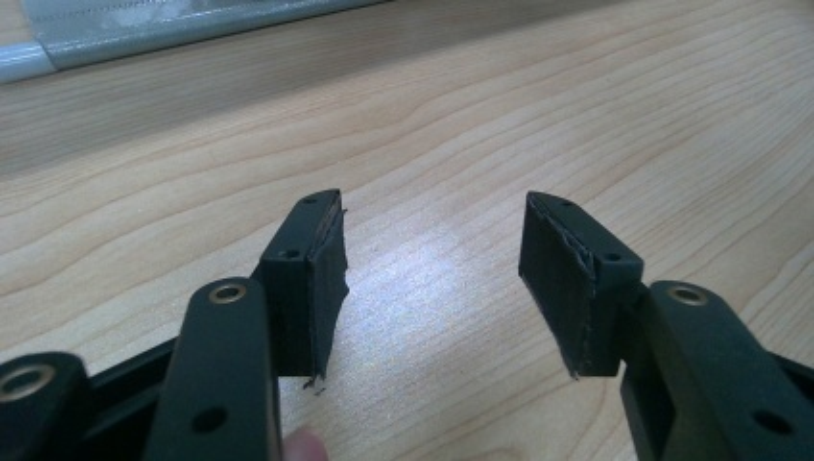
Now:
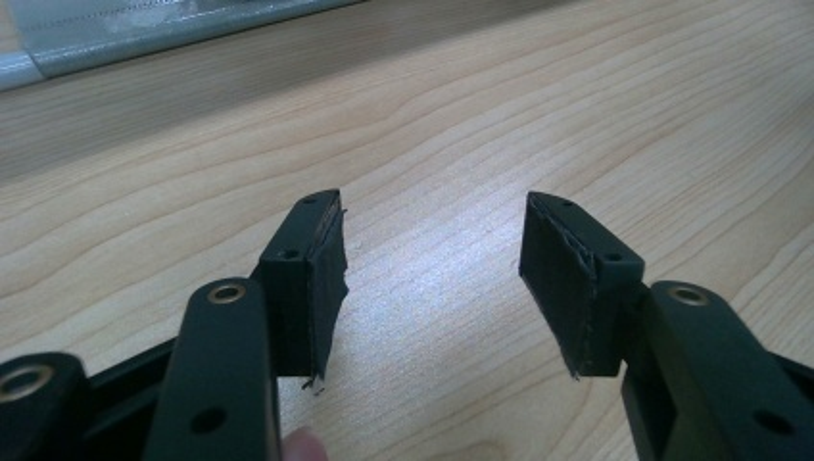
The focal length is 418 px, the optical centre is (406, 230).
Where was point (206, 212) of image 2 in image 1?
[220, 210]
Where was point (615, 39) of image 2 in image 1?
[624, 49]
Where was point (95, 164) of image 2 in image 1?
[106, 158]
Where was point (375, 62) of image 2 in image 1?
[389, 64]
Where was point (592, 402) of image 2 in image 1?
[606, 411]
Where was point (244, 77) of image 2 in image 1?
[258, 75]
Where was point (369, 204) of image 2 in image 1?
[384, 207]
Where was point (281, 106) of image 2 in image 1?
[295, 106]
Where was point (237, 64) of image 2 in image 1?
[250, 62]
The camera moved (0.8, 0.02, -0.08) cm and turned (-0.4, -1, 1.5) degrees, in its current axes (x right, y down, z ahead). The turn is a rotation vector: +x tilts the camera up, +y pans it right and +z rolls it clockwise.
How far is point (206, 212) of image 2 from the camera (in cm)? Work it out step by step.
Match in image 1: (220, 210)
Lens distortion: small
Corrected for the turn = (220, 210) rotated by (0.4, 1, -1.5) degrees = (228, 212)
Disparity in x = 228 - 206 = 22 px
Pixels from centre = 228 - 406 = -178 px
Depth = (focal length * move right - pixels from centre * move ahead) / disparity = (418 * 0.8 - (-178) * (-0.08)) / 22 = (334.4 - 14.24) / 22 = 320.16 / 22 = 14.6 cm
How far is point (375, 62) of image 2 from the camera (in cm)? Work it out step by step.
Match in image 1: (389, 64)
Lens distortion: small
Corrected for the turn = (389, 64) rotated by (0.4, 1, -1.5) degrees = (392, 61)
Disparity in x = 392 - 375 = 17 px
Pixels from centre = 392 - 406 = -14 px
Depth = (focal length * move right - pixels from centre * move ahead) / disparity = (418 * 0.8 - (-14) * (-0.08)) / 17 = (334.4 - 1.12) / 17 = 333.28 / 17 = 19.6 cm
